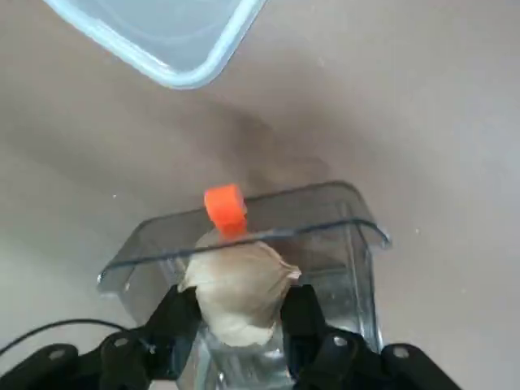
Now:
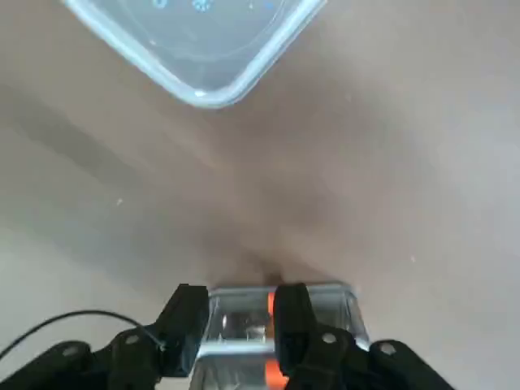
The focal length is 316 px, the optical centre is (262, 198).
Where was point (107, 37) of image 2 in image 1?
[90, 32]
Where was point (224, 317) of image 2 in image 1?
hidden
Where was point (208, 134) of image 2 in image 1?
[191, 115]
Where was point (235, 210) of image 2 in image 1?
hidden
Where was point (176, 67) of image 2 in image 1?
[154, 52]
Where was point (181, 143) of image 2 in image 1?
[168, 127]
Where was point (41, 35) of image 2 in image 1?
[33, 38]
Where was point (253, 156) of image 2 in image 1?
[237, 132]
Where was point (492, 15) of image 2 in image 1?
out of view
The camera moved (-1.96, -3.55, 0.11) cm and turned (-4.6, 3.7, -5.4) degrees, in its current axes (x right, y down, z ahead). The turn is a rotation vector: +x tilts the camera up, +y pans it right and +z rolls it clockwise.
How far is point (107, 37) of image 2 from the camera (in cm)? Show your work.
Match in image 1: (90, 32)
Lens distortion: small
With the camera's turn undone = (90, 32) rotated by (4.6, -3.7, 5.4) degrees = (72, -27)
Shift in y = -27 - 37 = -64 px
Pixels from centre = -27 - 198 = -225 px
Depth = (focal length * move down - pixels from centre * move ahead) / shift = (316 * (-3.55) - (-225) * 0.11) / (-64) = (-1121.8 - (-24.75)) / (-64) = -1097.05 / (-64) = 17.1 cm
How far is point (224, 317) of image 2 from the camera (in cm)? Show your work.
Match in image 1: hidden, so can't triangulate
Estimated depth: about 25.0 cm
